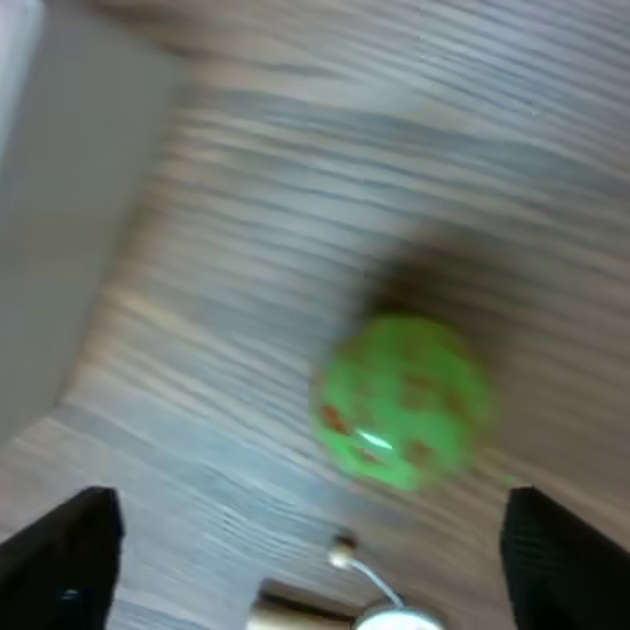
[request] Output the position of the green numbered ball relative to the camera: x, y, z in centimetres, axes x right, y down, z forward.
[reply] [3.4, 3.0, 18.5]
